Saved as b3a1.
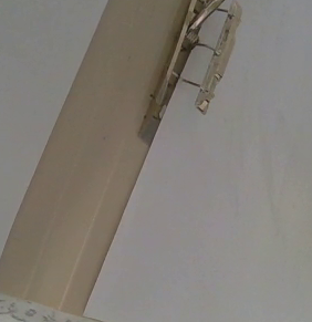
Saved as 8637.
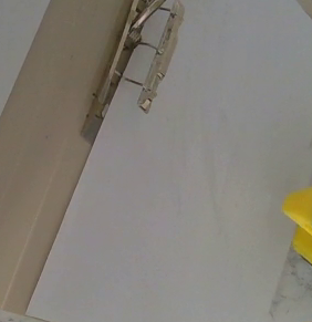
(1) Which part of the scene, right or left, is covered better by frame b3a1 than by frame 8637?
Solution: left
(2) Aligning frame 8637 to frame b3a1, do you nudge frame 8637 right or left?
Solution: right
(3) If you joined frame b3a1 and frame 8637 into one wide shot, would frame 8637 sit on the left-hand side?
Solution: no
